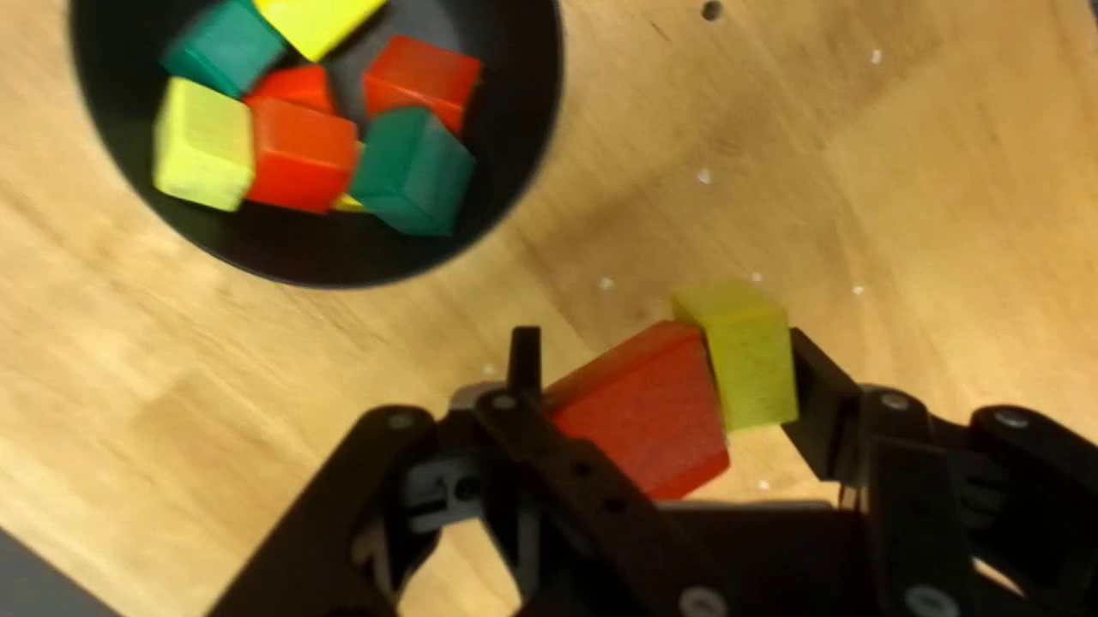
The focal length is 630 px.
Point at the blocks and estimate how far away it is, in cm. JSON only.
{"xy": [299, 159], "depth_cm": 25.1}
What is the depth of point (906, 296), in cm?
34.8
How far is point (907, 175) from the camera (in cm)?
32.7
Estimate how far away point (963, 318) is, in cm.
35.6
